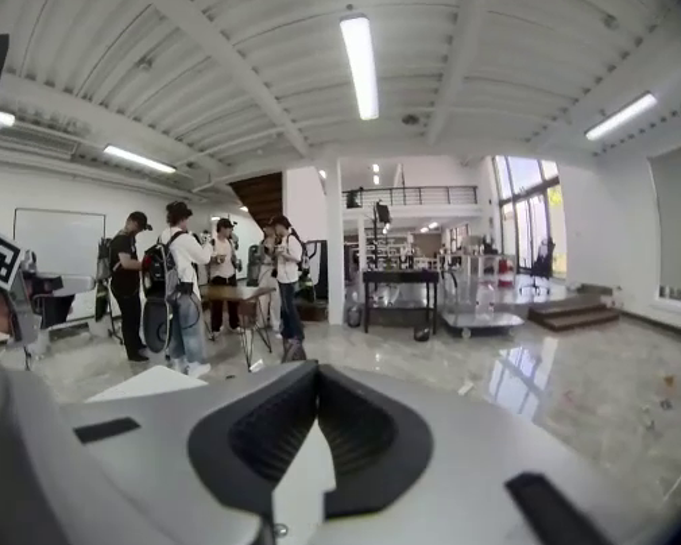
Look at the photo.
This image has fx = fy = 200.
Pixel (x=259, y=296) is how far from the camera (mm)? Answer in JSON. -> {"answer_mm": 1862}
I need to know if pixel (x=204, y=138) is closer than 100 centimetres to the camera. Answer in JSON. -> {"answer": false}
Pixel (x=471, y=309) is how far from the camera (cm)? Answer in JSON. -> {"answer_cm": 265.0}
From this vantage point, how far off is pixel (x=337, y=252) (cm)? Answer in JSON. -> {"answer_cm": 313.3}
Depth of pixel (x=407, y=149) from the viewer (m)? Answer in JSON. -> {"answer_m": 2.837}
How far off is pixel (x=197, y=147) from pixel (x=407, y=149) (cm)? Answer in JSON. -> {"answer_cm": 338.2}
